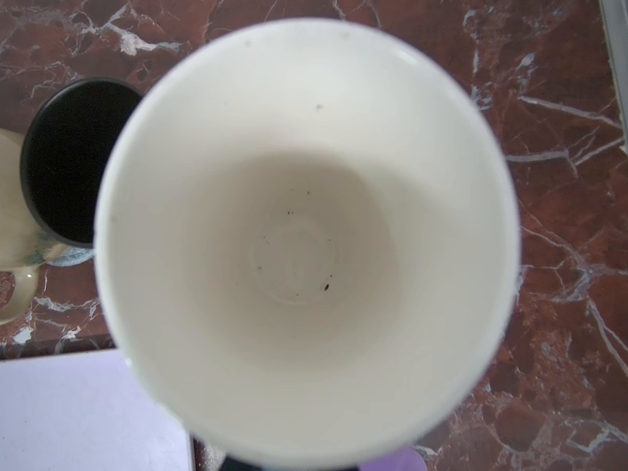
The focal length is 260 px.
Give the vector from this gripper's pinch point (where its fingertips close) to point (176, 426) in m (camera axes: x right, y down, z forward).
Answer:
(-0.111, 0.109, 0.130)

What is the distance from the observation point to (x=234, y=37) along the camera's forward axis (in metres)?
0.05

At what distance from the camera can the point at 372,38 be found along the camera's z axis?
0.05 metres

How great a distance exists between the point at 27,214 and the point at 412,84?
0.783ft

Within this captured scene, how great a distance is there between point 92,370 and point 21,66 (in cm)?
30.6

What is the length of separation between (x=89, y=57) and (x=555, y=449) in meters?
0.54

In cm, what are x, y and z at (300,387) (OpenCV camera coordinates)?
(-0.4, 3.6, 6.6)

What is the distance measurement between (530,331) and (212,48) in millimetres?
295

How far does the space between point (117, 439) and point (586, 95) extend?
1.646ft

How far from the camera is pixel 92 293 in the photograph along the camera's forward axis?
0.764 feet

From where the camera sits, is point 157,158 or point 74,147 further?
point 74,147

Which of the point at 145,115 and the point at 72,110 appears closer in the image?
the point at 145,115

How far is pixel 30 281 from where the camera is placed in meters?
0.19

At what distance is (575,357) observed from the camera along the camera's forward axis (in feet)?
0.79

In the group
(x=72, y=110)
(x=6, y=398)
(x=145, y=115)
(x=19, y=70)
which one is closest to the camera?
(x=145, y=115)

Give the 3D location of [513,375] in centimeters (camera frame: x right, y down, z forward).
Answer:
(16.2, 10.7, 23.8)

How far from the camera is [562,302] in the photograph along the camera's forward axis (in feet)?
0.80

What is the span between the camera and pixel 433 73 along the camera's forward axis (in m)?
0.06

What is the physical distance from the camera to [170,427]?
0.732 feet

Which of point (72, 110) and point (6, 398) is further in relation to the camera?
point (6, 398)

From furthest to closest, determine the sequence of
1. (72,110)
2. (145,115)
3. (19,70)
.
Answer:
(19,70) > (72,110) > (145,115)

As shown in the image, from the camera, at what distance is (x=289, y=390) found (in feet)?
0.21

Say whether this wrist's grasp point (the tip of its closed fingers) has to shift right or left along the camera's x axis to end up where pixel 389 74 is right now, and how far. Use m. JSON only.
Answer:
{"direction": "right", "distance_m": 0.027}

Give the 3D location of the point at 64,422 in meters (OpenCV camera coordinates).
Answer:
(-0.232, 0.164, 0.221)

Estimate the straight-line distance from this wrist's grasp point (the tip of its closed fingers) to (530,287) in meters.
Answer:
0.24

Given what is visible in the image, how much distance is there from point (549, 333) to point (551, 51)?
22.8 cm

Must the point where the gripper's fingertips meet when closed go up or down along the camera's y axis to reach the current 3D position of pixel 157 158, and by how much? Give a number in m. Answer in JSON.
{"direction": "up", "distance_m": 0.067}
